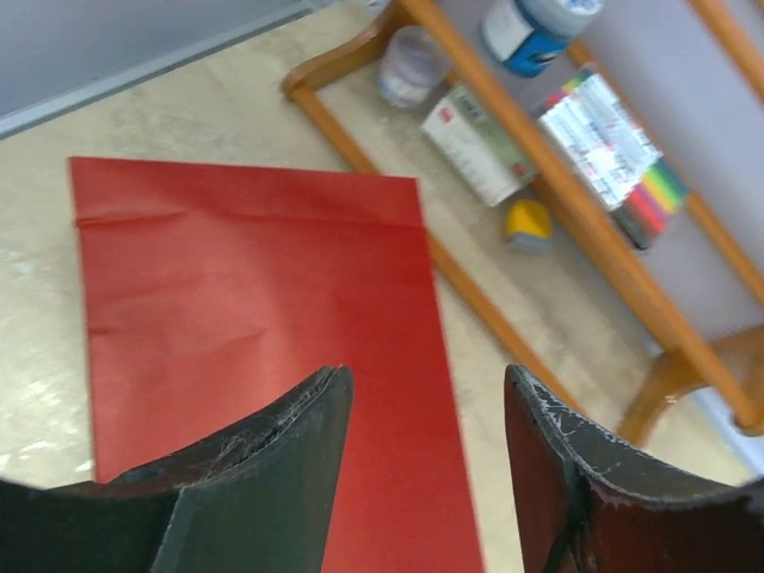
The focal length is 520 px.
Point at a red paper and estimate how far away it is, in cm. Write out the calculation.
Location: (259, 275)
Edges: (91, 379), (445, 351)
Span in pixels = √((445 − 91)² + (379 − 351)²) = 355 px
Actual span ≈ 22.2 cm
Depth = focal length × actual span ÷ span in pixels = 520 × 22.2 ÷ 355 = 32.5 cm
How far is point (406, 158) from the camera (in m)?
0.53
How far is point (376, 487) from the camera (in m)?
0.32
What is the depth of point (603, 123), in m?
0.43
